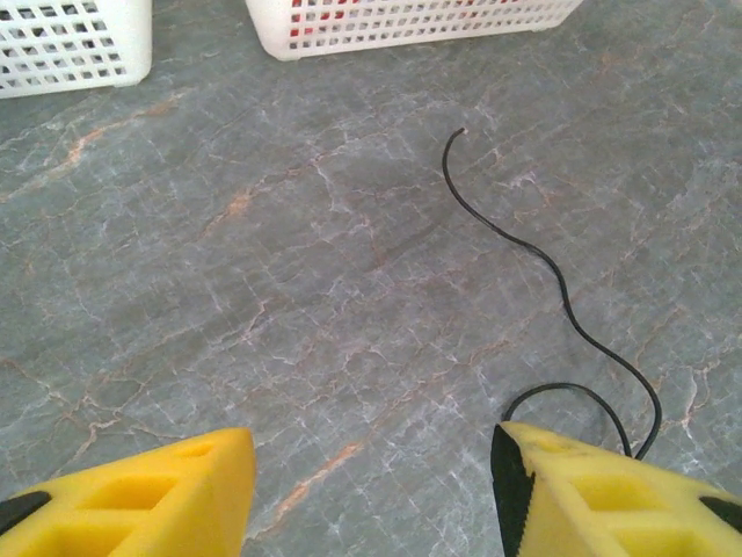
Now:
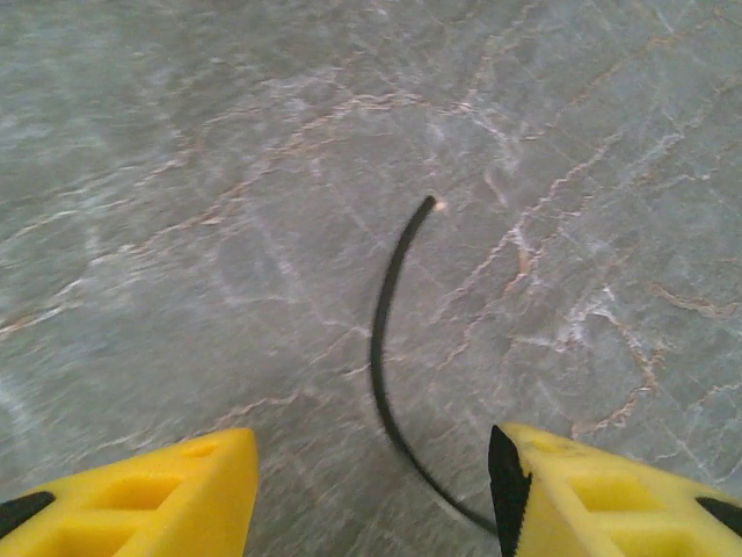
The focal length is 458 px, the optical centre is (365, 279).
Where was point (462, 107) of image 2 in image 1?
[475, 107]
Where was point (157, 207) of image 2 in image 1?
[366, 128]
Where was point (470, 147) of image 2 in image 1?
[478, 121]
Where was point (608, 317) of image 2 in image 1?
[531, 180]
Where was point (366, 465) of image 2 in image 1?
[437, 209]
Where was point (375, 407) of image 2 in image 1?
[440, 194]
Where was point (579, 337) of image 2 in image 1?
[518, 185]
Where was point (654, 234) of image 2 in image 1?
[553, 157]
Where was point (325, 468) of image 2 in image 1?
[423, 208]
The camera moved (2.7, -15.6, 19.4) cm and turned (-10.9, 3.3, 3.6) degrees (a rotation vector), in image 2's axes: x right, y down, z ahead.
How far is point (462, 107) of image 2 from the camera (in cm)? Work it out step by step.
Same point in image 1: (475, 107)
Lens distortion: small
Corrected for the turn = (475, 107) rotated by (10.9, -3.3, -3.6) degrees = (442, -5)
Shift in y = -5 - 107 = -112 px
Pixels from centre = -5 - 279 = -284 px
Depth = (focal length × move down - pixels from centre × move ahead) / shift = (458 × (-15.6) - (-284) × 19.4) / (-112) = (-7144.8 - (-5509.6)) / (-112) = -1635.2 / (-112) = 14.6 cm
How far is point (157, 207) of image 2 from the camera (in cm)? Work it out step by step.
Same point in image 1: (366, 128)
Lens distortion: small
Corrected for the turn = (366, 128) rotated by (10.9, -3.3, -3.6) degrees = (325, 24)
Shift in y = 24 - 207 = -183 px
Pixels from centre = 24 - 279 = -255 px
Depth = (focal length × move down - pixels from centre × move ahead) / shift = (458 × (-15.6) - (-255) × 19.4) / (-183) = (-7144.8 - (-4947)) / (-183) = -2197.8 / (-183) = 12.0 cm
